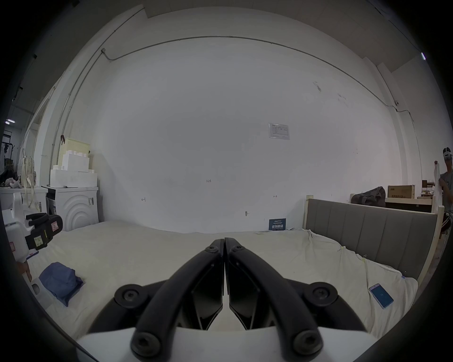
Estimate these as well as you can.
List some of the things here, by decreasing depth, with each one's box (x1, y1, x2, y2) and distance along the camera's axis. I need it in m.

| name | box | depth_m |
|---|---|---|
| white paper sign | [268, 123, 289, 140] | 1.199 |
| dark blue card | [268, 218, 286, 231] | 1.167 |

